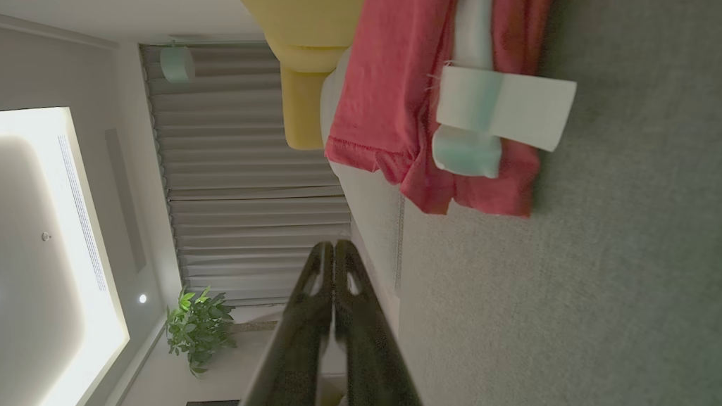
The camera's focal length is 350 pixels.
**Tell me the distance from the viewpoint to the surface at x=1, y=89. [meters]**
about 1.925 m

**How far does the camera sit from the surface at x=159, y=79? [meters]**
about 3.289 m

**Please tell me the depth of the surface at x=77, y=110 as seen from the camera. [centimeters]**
about 264.9 cm

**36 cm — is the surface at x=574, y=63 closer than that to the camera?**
yes

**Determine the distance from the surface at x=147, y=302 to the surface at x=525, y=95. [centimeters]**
about 445.9 cm

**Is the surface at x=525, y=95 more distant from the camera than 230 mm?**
no

